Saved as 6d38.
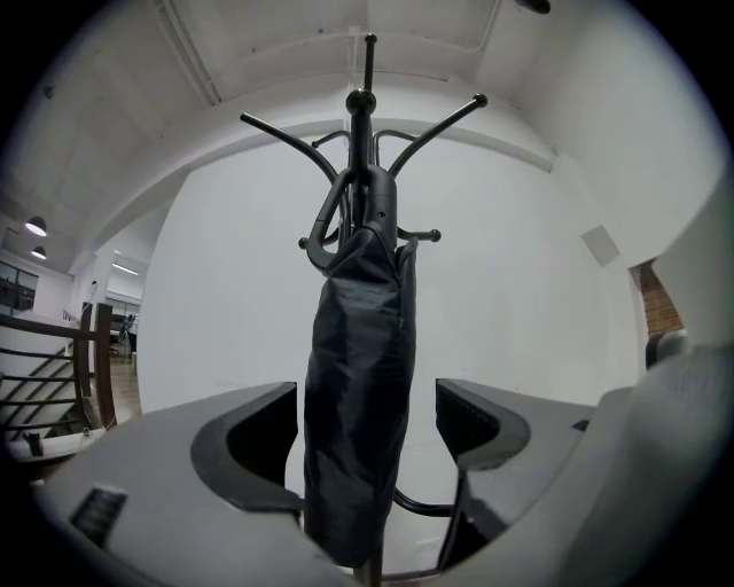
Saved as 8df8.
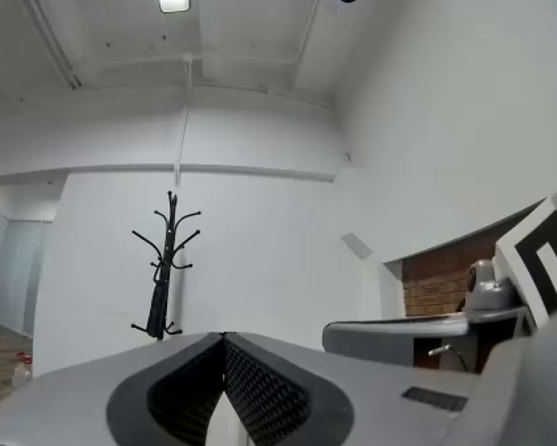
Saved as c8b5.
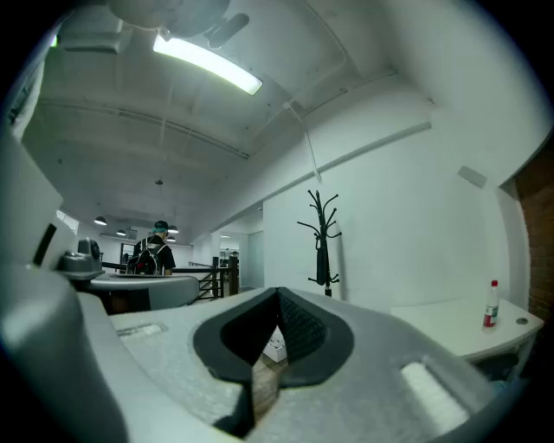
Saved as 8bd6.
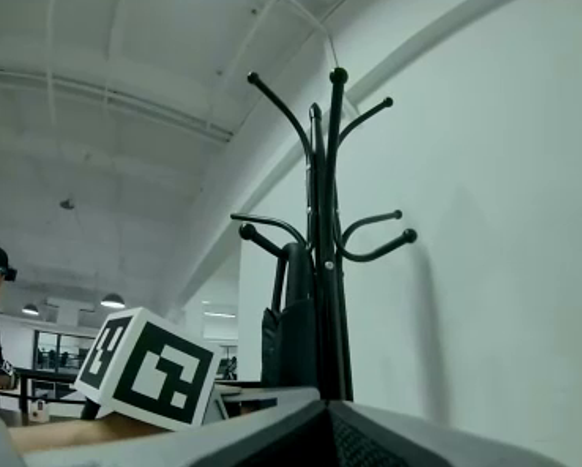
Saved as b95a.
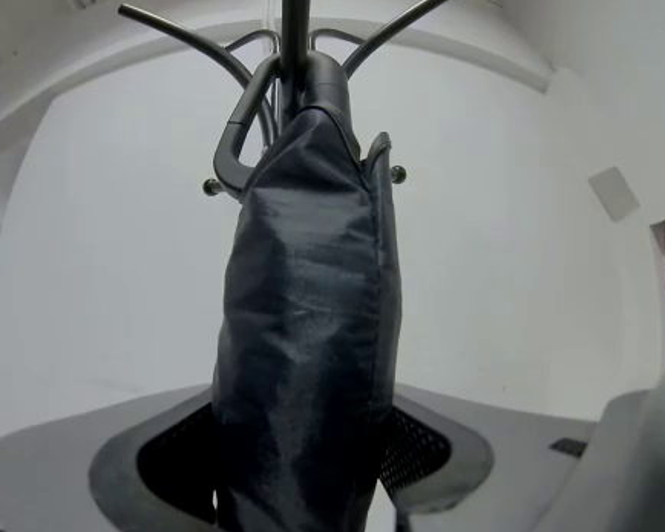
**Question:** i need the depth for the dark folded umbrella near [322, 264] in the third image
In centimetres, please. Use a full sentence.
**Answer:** Looking through the camera, the dark folded umbrella near [322, 264] in the third image is about 87.4 centimetres away.

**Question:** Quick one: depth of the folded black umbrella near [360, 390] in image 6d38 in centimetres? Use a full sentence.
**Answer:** The folded black umbrella near [360, 390] in image 6d38 sits 8.9 centimetres from the camera.

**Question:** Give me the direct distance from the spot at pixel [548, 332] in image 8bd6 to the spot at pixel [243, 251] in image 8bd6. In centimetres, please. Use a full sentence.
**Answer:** The estimated distance from the spot at pixel [243, 251] in image 8bd6 to the spot at pixel [548, 332] in image 8bd6 is 153.1 centimetres.

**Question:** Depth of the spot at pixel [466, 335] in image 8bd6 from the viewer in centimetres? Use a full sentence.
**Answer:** The depth of the spot at pixel [466, 335] in image 8bd6 is 37.0 centimetres.

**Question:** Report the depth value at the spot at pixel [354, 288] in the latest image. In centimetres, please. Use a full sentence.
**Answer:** The spot at pixel [354, 288] in the latest image appears at a camera distance of 7.6 centimetres.

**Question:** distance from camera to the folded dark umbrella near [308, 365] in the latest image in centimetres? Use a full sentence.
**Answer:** From the lens, the folded dark umbrella near [308, 365] in the latest image is about 6.5 centimetres away.

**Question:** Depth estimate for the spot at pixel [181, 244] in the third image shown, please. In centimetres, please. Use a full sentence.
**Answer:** By my estimate, the spot at pixel [181, 244] in the third image shown is 638.9 centimetres from the camera.

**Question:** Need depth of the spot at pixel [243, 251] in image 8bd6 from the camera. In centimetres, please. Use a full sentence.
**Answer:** By my estimate, the spot at pixel [243, 251] in image 8bd6 is 157.7 centimetres from the camera.

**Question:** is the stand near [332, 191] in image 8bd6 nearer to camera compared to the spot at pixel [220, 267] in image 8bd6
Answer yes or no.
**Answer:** yes

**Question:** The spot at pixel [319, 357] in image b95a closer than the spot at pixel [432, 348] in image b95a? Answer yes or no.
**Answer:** yes

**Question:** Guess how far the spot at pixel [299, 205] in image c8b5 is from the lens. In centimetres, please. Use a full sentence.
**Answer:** From the lens, the spot at pixel [299, 205] in image c8b5 is about 161.1 centimetres away.

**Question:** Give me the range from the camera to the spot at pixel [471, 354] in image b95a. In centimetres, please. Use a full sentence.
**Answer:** The depth of the spot at pixel [471, 354] in image b95a is 47.7 centimetres.

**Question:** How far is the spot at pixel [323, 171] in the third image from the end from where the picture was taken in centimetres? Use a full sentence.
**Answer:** The spot at pixel [323, 171] in the third image from the end sits 142.8 centimetres from the camera.

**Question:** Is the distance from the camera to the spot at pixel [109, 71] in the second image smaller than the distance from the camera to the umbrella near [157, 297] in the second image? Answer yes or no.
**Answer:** no

